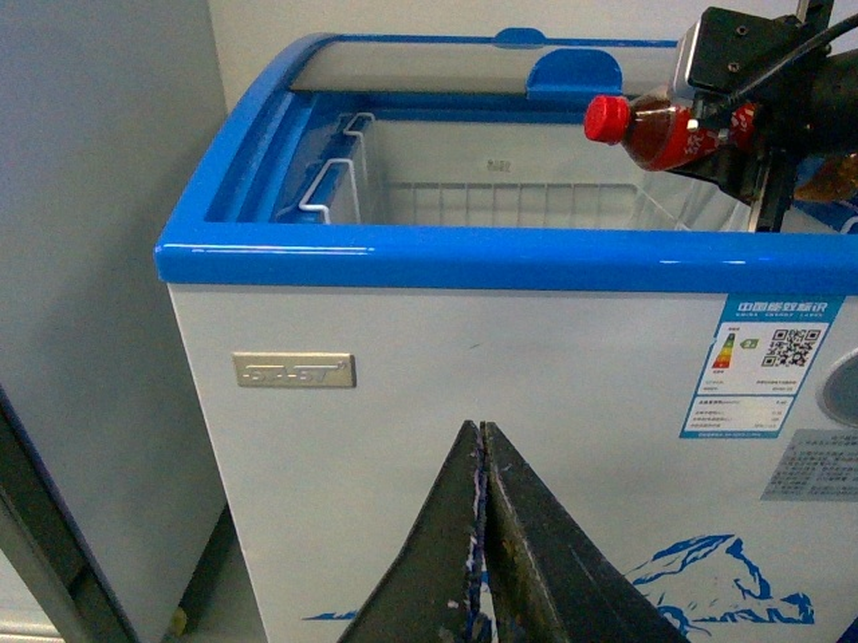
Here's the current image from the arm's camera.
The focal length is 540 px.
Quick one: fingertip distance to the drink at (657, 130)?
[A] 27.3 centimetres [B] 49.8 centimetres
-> A
